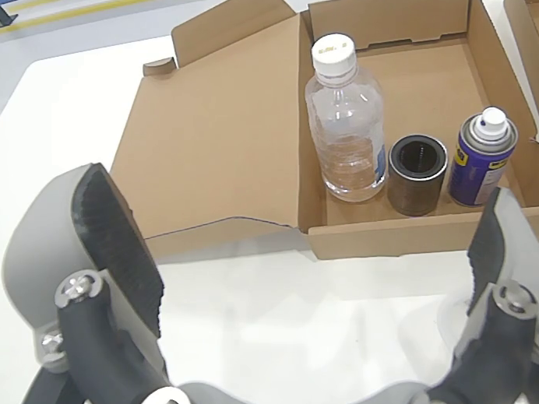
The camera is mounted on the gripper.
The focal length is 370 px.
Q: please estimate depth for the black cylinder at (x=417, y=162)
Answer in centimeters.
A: 34 centimeters.
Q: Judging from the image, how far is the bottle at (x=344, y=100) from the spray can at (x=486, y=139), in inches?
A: About 4 inches, straight-line.
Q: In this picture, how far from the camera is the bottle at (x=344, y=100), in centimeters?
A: The bottle at (x=344, y=100) sits about 29 centimeters away.
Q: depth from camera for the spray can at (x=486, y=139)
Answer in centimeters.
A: It's 29 centimeters away.
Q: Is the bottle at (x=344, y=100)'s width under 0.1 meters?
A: Yes.
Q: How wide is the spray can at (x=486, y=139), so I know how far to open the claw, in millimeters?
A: 41 millimeters wide.
